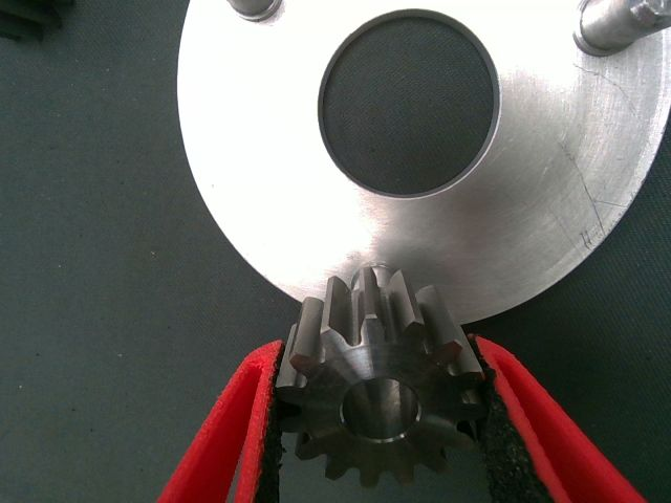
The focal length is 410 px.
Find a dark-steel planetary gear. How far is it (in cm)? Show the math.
Location: (381, 376)
Opposite edges: (276, 384), (480, 367)
Span in the image = sqrt((480 - 276)**2 + (384 - 367)**2) = 205 px
Real span ~ 3.9 cm
Depth = focal length * real span / span in the image = 410 * 3.9 / 205 = 7.8 cm
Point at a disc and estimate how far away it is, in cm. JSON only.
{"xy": [562, 162], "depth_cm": 11.2}
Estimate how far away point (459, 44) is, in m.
0.112
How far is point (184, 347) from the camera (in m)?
0.151
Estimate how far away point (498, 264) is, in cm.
12.2
